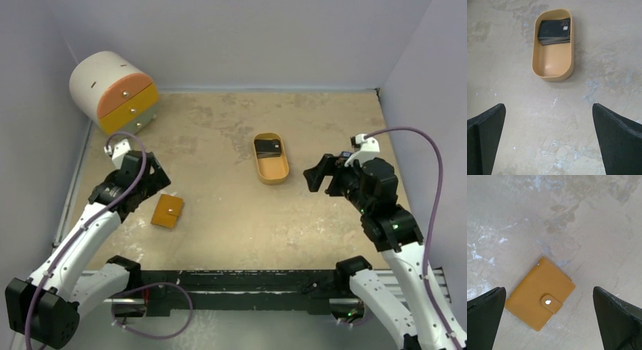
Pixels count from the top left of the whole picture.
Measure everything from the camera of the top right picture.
- For alignment with the tray seen at column 553, row 60, what lateral step should the arm take?
- 10 millimetres right
- What distance along the pointing axis separates the jaws from the tray seen at column 553, row 60?
- 248 millimetres
